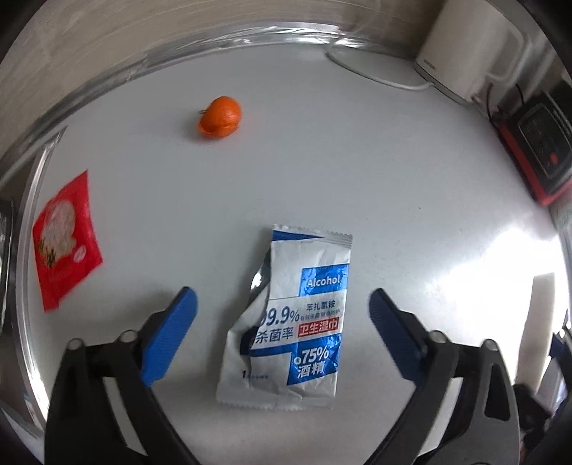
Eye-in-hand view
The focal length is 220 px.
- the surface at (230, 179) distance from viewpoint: 15 cm
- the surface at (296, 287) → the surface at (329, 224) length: 5 cm
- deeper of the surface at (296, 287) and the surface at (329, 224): the surface at (329, 224)
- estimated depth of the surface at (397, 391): 10 cm
